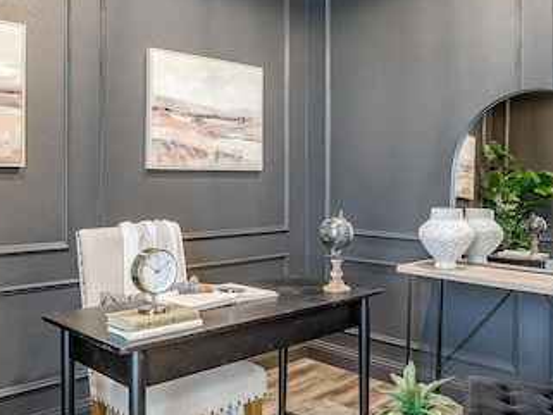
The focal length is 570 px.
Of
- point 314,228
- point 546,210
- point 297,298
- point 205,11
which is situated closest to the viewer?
point 297,298

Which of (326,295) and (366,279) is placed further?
(366,279)

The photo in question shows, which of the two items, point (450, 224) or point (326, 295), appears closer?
point (326, 295)

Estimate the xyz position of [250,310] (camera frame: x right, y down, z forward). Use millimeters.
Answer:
(-90, 373, 2107)

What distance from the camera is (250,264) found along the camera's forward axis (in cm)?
384

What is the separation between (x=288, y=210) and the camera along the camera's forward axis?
406cm

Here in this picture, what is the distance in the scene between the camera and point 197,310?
1.96 meters

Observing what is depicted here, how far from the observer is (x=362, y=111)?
382cm

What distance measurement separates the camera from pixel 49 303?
2929 millimetres

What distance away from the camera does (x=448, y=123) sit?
3.36 metres

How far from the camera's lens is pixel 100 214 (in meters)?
3.10

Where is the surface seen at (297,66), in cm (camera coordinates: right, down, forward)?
(15, -102, 406)

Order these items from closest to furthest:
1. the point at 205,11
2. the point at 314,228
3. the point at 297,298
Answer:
1. the point at 297,298
2. the point at 205,11
3. the point at 314,228

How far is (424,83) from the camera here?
3.46m

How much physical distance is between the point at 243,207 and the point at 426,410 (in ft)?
7.96

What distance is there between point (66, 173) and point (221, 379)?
139cm

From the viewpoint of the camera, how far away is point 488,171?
3.18 meters

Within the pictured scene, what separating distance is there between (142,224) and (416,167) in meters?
1.74

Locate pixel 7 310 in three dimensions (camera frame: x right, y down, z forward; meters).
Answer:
(-1.26, 0.48, 2.79)

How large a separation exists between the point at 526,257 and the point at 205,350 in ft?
6.25

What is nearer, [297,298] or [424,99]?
[297,298]

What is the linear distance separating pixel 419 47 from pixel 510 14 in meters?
0.59

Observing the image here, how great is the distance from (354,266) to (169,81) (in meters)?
1.72
